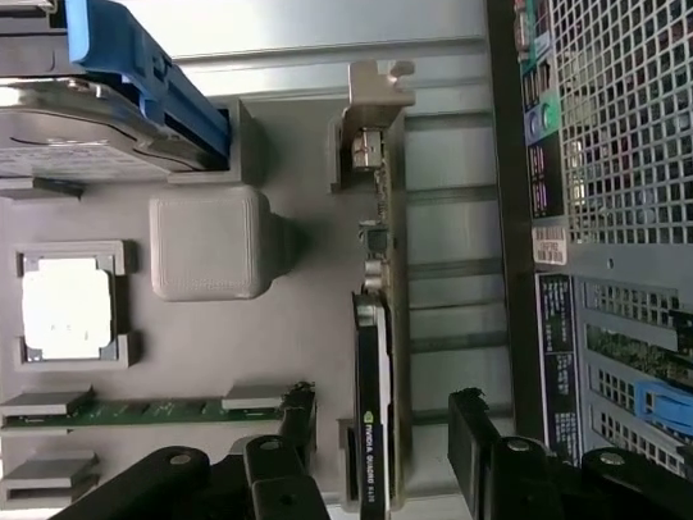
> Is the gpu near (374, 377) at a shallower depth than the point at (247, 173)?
Yes.
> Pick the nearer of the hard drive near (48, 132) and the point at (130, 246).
The hard drive near (48, 132).
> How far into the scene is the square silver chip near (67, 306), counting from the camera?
25.2 centimetres.
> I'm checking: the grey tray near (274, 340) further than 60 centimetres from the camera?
No.
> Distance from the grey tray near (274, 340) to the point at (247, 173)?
8.9 centimetres.
